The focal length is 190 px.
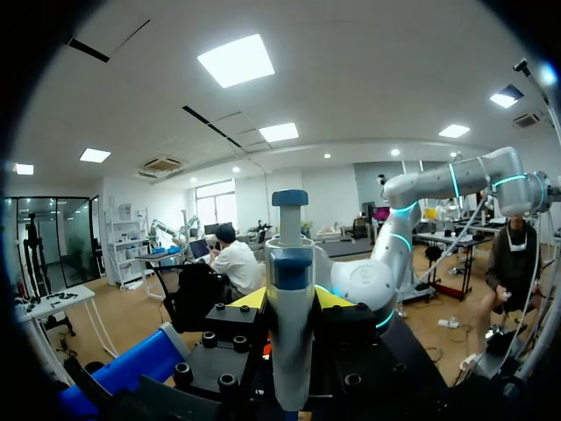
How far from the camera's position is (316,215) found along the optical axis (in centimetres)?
527.2

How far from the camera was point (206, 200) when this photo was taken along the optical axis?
5691 mm

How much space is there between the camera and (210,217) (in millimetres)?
5683

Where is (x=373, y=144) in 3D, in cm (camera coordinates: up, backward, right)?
(161.0, -346.5, 181.0)

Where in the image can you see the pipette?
(288, 254)

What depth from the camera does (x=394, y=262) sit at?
1.220ft

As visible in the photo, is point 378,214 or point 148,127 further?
point 378,214

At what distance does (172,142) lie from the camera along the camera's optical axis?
8.276 ft

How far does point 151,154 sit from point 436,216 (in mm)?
6101

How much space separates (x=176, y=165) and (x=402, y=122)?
186.33 inches

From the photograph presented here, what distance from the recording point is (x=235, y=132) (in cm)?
276.2

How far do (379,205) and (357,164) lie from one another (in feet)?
4.617

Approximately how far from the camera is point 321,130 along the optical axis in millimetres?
3085

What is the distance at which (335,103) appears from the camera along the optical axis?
2.190m

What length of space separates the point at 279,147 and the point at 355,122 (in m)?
1.688

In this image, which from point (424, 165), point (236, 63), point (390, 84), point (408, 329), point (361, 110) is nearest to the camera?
point (408, 329)

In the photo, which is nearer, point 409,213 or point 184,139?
point 409,213

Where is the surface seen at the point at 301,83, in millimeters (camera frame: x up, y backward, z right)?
(1560, -1723, 146)
